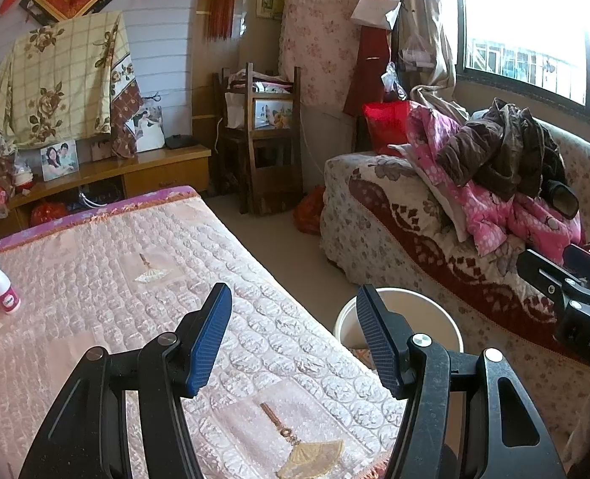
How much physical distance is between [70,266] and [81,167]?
117.7 cm

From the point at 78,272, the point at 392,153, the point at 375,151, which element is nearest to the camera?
the point at 78,272

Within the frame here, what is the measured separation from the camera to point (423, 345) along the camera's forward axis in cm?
7.2

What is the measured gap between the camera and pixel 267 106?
1355 millimetres

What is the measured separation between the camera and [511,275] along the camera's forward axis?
502 mm

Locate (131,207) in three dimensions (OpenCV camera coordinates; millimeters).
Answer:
(-454, -83, 622)

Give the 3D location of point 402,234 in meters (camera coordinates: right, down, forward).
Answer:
(0.324, -0.014, 0.744)

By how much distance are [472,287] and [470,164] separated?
13.49 inches

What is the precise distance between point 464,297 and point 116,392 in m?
0.742

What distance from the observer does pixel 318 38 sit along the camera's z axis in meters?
1.308

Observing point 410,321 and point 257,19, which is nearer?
point 410,321

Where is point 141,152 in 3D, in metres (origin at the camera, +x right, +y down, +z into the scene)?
(-0.957, -0.535, 1.362)

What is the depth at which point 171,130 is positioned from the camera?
147.1 centimetres

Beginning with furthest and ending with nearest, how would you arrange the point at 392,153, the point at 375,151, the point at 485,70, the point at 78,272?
the point at 485,70, the point at 375,151, the point at 392,153, the point at 78,272

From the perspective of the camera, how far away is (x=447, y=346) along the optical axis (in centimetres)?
43.8

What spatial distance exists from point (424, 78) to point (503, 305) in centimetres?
137.6

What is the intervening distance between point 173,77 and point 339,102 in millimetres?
1105

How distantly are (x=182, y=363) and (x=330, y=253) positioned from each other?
1095 mm

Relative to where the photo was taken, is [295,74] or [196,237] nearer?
[196,237]

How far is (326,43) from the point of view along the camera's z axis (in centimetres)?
131.8

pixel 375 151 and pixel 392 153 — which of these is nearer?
pixel 392 153

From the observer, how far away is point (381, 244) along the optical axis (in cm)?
84.2

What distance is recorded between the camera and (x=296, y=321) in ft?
1.152
